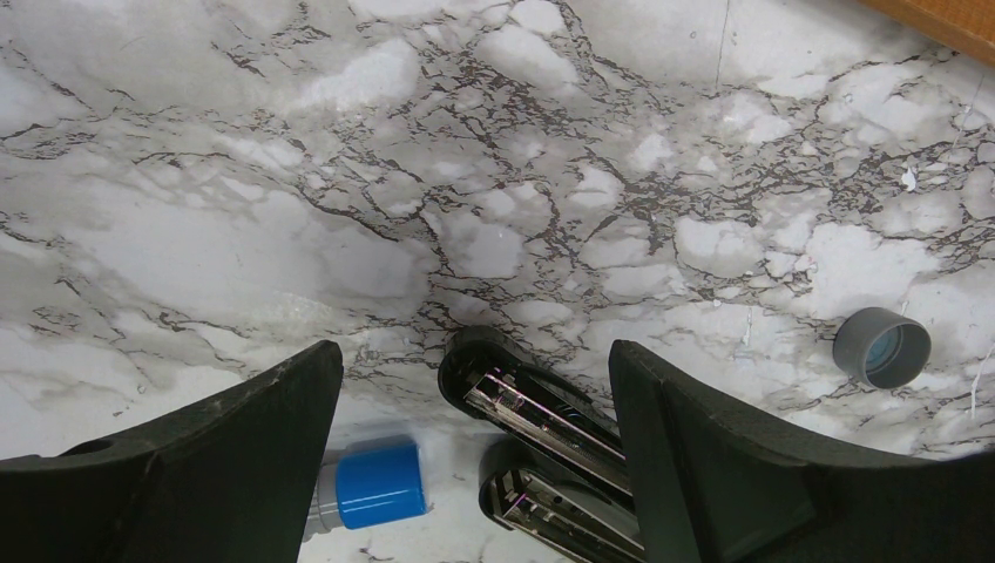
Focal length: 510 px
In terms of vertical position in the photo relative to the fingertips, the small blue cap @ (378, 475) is further down.
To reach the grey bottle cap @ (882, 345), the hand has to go right.
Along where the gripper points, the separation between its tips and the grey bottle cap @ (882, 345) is 4 cm.
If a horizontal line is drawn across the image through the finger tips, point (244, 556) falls below it.
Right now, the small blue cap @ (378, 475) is 8 cm from the gripper tips.
